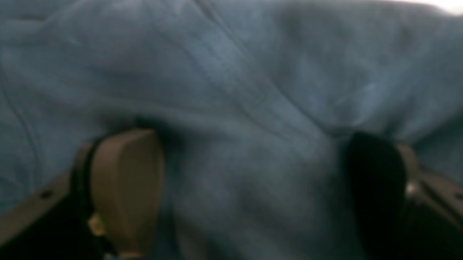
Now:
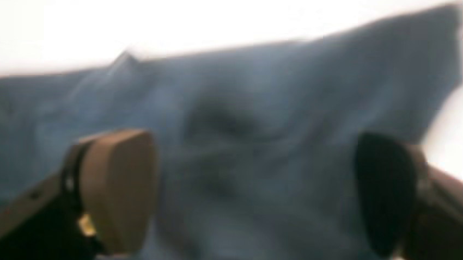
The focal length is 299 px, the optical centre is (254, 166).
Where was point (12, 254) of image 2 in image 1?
on the gripper
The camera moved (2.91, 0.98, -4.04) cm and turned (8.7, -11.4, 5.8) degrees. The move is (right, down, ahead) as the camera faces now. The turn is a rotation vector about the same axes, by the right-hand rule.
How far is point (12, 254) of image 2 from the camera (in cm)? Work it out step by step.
Match in image 1: it moves with the camera, so can't triangulate
Depth: about 5.8 cm
